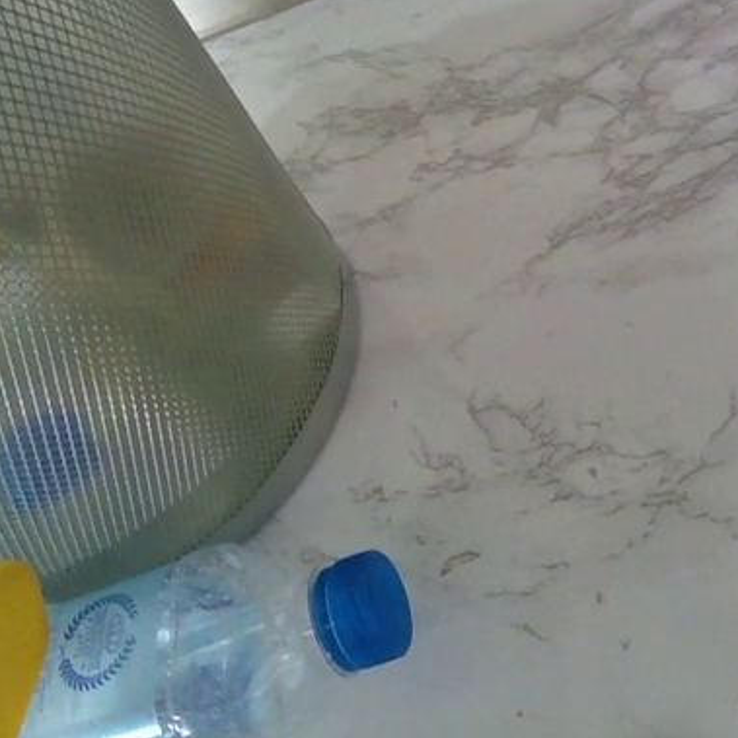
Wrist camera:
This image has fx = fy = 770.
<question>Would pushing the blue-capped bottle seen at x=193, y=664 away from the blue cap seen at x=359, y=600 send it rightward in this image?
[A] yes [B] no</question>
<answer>B</answer>
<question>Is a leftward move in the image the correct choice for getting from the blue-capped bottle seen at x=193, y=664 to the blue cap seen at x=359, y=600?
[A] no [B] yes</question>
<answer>A</answer>
